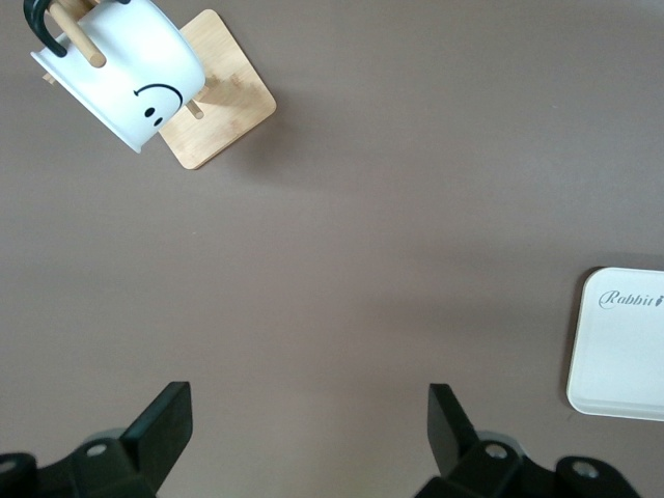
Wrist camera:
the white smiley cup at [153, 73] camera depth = 11.5 inches.
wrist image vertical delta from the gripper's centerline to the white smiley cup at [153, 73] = 7.2 inches up.
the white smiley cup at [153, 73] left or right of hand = Left.
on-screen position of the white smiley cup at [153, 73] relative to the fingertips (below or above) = Above.
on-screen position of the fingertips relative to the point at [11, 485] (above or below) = Above.
